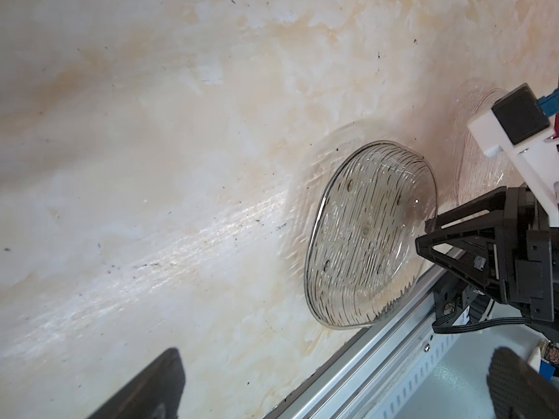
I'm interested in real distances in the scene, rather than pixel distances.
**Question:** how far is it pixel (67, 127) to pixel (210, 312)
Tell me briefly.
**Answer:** As the crow flies, pixel (67, 127) to pixel (210, 312) is 4.8 in.

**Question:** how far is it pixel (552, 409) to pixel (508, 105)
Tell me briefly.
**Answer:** As the crow flies, pixel (552, 409) to pixel (508, 105) is 7.6 in.

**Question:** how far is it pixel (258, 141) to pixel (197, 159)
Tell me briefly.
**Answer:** As the crow flies, pixel (258, 141) to pixel (197, 159) is 1.5 in.

